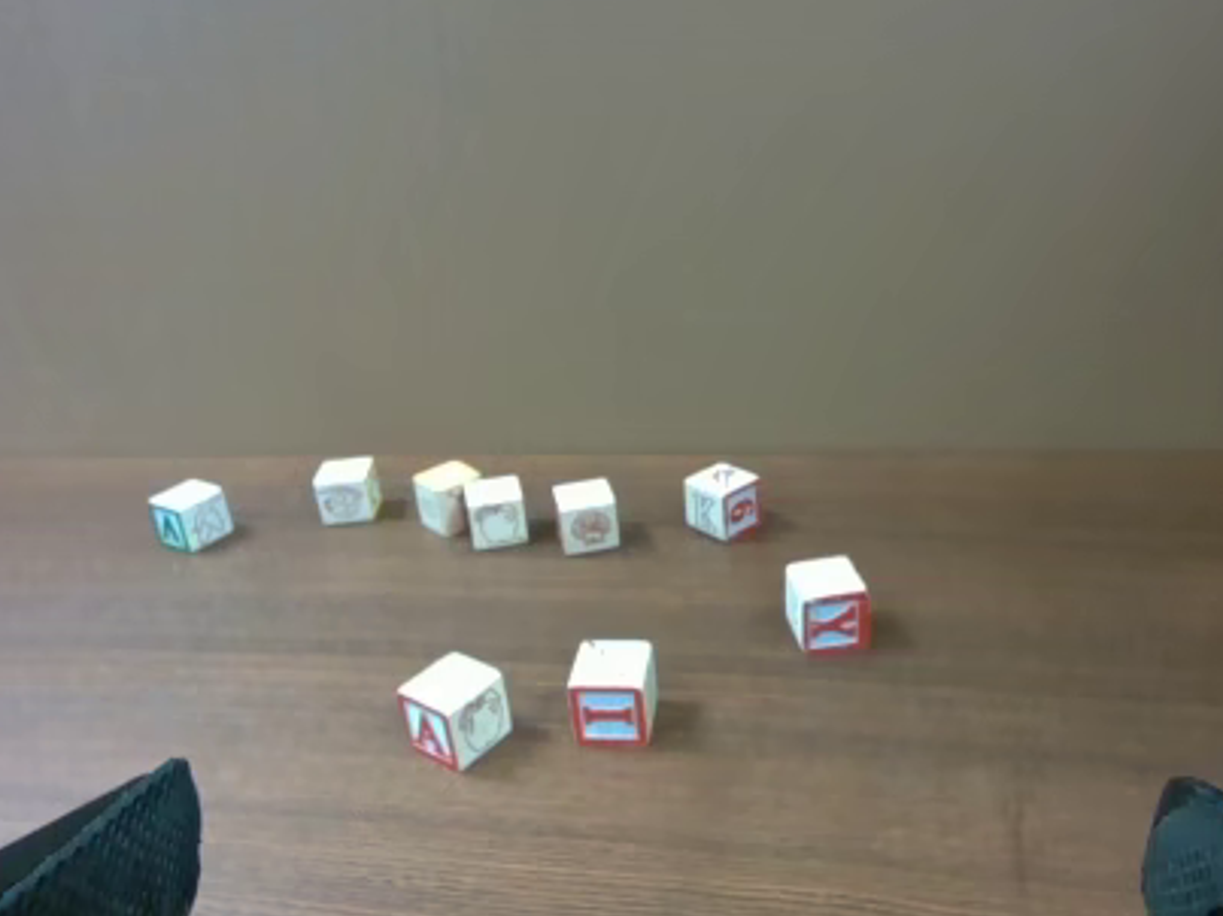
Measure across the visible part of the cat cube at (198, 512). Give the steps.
Physical size ≈ 3.9 cm
Endpoints: (155, 527), (224, 504)
Size in pixels = √((224 - 155)² + (527 - 504)²) = 73 px
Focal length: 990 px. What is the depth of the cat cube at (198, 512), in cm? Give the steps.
Depth = focal length × physical size / size in pixels = 990 × 3.9 / 73 = 52.9 cm
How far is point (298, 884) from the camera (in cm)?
32.9
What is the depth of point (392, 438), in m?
0.663
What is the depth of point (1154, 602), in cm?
44.4
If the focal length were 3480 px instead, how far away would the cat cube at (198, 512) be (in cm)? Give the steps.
Depth = focal length × physical size / size in pixels = 3480 × 3.9 / 73 = 185.9 cm
